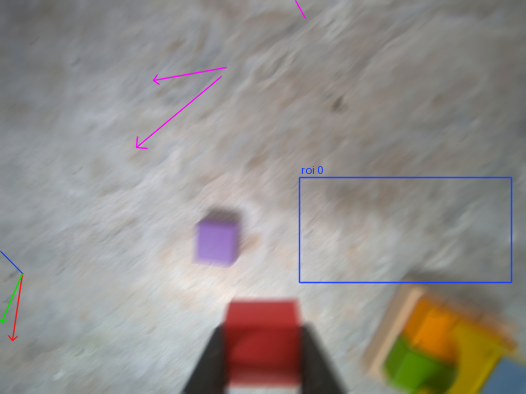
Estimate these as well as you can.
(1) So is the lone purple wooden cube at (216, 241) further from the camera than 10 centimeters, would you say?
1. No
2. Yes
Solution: 2
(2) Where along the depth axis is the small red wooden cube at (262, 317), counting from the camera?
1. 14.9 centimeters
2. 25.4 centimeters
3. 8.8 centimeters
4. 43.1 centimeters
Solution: 3
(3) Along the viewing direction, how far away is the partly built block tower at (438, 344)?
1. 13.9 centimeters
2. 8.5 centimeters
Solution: 1
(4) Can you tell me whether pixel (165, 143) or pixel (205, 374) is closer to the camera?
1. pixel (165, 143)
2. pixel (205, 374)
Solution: 2
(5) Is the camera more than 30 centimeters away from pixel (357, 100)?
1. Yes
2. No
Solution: 2
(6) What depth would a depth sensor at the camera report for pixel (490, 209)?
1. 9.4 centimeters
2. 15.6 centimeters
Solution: 2
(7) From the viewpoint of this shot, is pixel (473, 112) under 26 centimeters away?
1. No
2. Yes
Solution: 2
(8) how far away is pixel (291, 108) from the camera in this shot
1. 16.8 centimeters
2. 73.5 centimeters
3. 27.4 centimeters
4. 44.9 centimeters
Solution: 1
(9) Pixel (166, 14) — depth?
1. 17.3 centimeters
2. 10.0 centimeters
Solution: 1
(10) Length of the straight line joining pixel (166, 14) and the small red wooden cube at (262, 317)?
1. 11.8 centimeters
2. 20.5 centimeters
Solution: 2
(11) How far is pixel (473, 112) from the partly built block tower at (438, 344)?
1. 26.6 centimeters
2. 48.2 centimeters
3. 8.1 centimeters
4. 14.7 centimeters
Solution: 4
